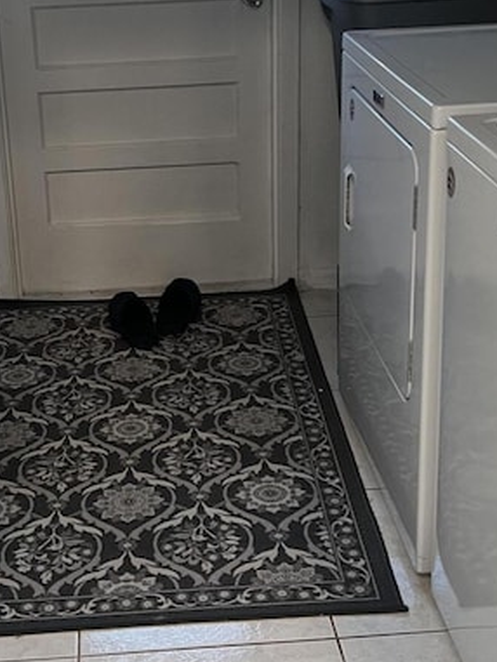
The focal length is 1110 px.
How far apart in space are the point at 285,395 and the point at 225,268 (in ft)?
2.40

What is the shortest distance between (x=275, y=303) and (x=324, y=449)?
2.71ft

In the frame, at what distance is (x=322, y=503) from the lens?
2.41 metres

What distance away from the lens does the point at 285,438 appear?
2642 millimetres

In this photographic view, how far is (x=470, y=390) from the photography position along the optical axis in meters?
1.81

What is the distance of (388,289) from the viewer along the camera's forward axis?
85.9 inches

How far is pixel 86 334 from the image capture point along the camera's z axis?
316 cm

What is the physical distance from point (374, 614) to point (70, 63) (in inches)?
70.6

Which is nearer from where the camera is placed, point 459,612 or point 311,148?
point 459,612

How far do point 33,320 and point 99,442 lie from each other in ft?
2.38

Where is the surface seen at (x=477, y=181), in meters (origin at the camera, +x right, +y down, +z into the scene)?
(0.34, -0.23, 1.69)

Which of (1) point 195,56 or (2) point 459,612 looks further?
(1) point 195,56

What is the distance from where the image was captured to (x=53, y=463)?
2.56m

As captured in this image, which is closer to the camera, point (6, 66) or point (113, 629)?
point (113, 629)

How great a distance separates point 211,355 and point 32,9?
1101 mm

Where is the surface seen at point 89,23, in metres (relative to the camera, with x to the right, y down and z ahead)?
(-0.45, -0.88, 3.08)

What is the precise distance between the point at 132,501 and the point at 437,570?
2.20 ft

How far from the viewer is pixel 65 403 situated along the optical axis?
9.22 feet

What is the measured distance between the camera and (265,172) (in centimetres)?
332

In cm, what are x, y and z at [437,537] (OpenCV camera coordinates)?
(34, 37, 210)

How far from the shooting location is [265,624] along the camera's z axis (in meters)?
2.08
